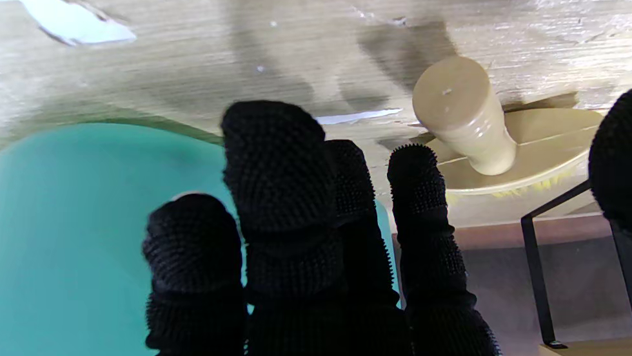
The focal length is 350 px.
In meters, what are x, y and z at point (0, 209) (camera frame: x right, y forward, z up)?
(-0.101, 0.124, -0.010)

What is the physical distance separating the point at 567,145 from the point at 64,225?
17.7cm

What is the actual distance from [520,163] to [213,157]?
12.4cm

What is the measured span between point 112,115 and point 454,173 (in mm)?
135

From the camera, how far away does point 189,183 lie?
5.37 inches

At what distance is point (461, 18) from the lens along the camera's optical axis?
0.299 feet

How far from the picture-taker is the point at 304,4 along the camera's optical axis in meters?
0.087

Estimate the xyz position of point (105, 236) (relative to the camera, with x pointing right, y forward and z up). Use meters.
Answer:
(-0.067, 0.120, -0.019)

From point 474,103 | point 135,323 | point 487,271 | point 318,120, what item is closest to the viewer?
point 474,103

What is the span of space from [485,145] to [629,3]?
5.2cm

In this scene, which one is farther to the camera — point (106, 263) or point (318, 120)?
point (318, 120)

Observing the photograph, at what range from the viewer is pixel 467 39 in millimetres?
100

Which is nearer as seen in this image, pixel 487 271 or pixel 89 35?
pixel 89 35

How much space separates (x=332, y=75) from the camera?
11.6cm

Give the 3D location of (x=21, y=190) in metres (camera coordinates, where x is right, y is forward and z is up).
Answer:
(-0.095, 0.124, -0.004)

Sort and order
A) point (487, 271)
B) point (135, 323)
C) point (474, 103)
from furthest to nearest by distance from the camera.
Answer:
point (487, 271) → point (135, 323) → point (474, 103)

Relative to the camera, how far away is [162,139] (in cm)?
13.9

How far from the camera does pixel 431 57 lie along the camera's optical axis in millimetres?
107

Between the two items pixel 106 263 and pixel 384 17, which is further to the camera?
pixel 106 263

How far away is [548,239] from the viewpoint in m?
0.453

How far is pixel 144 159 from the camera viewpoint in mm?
132

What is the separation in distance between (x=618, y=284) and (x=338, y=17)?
539 millimetres

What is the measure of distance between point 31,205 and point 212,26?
8.5 cm
